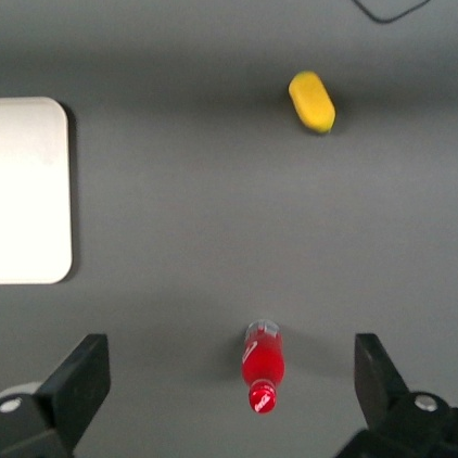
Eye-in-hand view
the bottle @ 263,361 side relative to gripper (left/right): right
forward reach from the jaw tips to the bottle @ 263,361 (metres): 0.304
